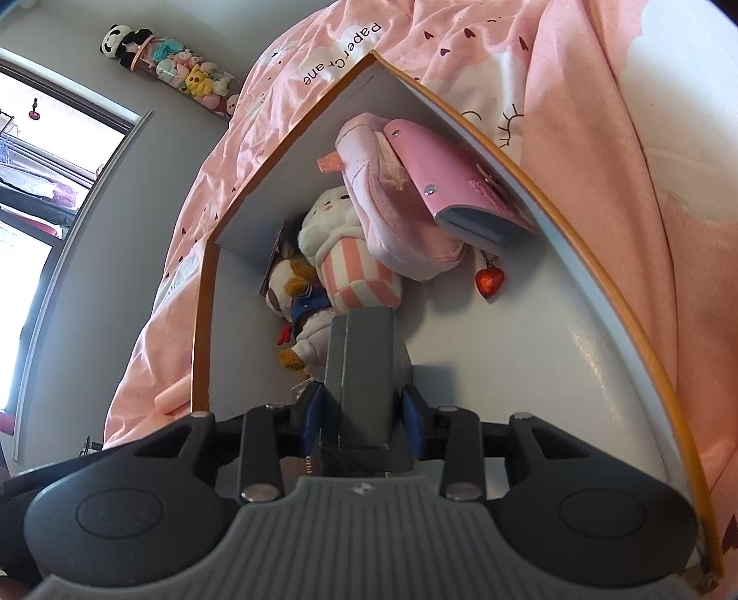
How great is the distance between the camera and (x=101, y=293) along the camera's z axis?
46.75 inches

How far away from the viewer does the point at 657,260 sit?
114 mm

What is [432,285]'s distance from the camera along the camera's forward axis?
24.0 centimetres

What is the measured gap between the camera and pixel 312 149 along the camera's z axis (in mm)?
245

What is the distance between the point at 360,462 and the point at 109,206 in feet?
5.78

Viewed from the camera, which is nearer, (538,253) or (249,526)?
(249,526)

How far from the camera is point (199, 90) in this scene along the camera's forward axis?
1620 millimetres

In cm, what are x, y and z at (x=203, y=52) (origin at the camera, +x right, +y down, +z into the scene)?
(-99.0, -159.5, 152.8)

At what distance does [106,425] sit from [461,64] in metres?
0.61

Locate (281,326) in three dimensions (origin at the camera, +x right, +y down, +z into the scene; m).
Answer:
(-0.071, 0.014, 0.296)

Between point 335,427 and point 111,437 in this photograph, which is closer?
point 335,427

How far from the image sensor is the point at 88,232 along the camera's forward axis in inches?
46.42

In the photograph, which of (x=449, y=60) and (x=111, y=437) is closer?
(x=449, y=60)

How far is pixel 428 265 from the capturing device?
19.8cm

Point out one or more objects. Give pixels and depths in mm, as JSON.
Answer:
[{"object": "grey box", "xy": [362, 369], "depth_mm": 133}]

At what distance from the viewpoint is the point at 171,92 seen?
160.8cm

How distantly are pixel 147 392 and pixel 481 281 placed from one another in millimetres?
421

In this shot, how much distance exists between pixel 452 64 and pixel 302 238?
21.2cm
